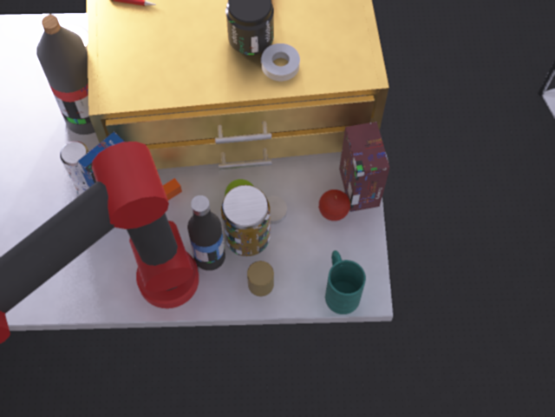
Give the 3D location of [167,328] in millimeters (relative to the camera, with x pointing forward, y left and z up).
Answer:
(2503, 327, -358)

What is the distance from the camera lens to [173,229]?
57.78 inches

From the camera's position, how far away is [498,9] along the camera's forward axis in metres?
3.02

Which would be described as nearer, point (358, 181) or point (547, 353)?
point (358, 181)

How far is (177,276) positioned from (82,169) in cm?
25.9

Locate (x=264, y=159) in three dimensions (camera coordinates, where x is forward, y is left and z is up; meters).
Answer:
(1.622, 0.024, 0.095)

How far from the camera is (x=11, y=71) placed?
5.846ft

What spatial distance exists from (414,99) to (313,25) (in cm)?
134.7

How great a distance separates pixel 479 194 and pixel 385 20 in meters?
0.74

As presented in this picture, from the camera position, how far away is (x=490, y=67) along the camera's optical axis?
2.91 metres

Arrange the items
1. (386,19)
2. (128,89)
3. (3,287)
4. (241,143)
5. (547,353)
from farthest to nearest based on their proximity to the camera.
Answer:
(386,19) > (547,353) > (241,143) > (128,89) > (3,287)

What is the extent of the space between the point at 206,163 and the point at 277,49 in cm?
28.2

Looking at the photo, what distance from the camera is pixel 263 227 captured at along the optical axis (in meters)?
1.51

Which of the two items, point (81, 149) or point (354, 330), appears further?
point (354, 330)

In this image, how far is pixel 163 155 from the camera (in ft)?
5.30

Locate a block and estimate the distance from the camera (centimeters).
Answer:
(172, 188), 163.3 centimeters

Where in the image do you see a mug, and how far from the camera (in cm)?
(344, 282), 157.5 cm

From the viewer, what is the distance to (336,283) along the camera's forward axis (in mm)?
1575

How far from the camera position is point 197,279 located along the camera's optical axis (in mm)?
1549
